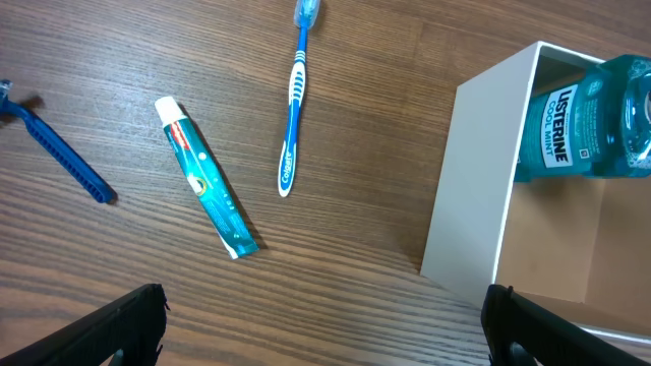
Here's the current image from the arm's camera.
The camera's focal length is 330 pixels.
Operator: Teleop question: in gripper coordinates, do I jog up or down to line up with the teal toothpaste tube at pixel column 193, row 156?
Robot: down
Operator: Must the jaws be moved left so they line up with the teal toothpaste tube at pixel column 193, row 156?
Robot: Yep.
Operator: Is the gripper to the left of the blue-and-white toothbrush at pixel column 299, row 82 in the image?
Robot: Nope.
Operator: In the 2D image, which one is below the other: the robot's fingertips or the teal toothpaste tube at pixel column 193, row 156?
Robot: The robot's fingertips.
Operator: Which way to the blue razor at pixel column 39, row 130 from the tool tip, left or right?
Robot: left
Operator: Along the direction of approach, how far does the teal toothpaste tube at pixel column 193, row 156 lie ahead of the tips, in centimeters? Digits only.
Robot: 17.5
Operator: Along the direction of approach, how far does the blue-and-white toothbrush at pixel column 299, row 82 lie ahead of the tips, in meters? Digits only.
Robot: 0.222
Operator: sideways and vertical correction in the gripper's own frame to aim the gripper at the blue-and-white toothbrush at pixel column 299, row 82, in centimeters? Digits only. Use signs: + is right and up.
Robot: (-2.2, 2.6)
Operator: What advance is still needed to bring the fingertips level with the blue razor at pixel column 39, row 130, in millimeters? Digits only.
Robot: 179
